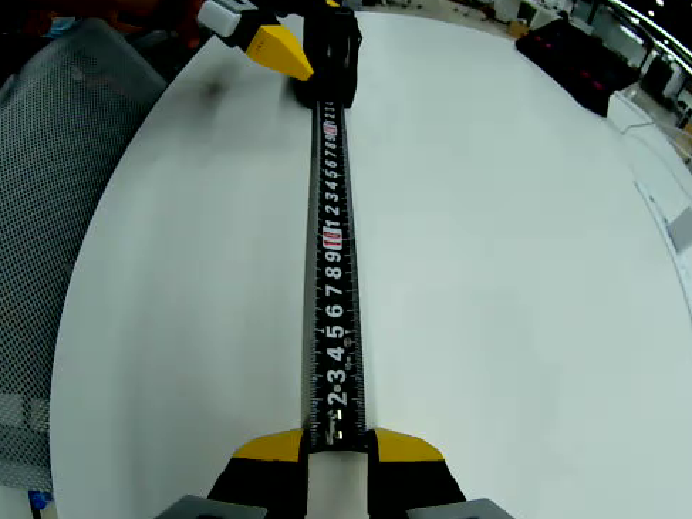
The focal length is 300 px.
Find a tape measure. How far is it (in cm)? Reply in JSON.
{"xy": [333, 306], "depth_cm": 13.4}
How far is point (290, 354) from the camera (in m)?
0.141
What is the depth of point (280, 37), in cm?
13.9
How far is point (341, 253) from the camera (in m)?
0.147
